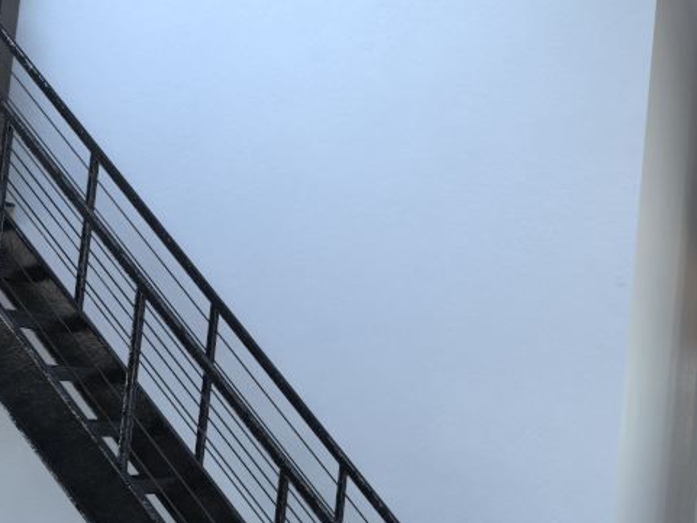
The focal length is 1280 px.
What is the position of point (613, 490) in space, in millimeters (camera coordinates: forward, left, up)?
(4475, -941, -815)

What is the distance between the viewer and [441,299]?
477 centimetres

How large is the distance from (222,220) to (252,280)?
27 centimetres

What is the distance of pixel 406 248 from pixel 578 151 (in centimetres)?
74

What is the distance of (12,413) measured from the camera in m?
4.29

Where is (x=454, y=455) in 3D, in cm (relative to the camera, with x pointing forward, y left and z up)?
(468, -39, -71)

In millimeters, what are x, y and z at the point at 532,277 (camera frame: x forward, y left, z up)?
(4666, -674, -58)

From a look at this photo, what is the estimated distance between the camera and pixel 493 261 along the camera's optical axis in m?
4.72

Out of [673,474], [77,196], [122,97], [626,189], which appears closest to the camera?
[77,196]

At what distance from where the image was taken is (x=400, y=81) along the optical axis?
4926 millimetres

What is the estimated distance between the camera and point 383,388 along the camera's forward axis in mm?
4795

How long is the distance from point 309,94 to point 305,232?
0.54 metres

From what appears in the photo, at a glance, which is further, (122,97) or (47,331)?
(122,97)

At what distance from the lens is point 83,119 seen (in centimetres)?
534

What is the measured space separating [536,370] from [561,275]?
36cm

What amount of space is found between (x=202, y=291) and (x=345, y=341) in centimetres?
56

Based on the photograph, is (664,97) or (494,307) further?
(664,97)

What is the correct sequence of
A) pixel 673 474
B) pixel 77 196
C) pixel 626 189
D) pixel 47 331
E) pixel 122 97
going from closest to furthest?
pixel 77 196 < pixel 626 189 < pixel 47 331 < pixel 122 97 < pixel 673 474

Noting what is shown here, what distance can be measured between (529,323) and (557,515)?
27.5 inches

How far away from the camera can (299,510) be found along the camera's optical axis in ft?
15.9

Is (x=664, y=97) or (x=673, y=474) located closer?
(x=664, y=97)

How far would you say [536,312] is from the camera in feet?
15.2

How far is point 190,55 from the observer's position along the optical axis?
5225 millimetres
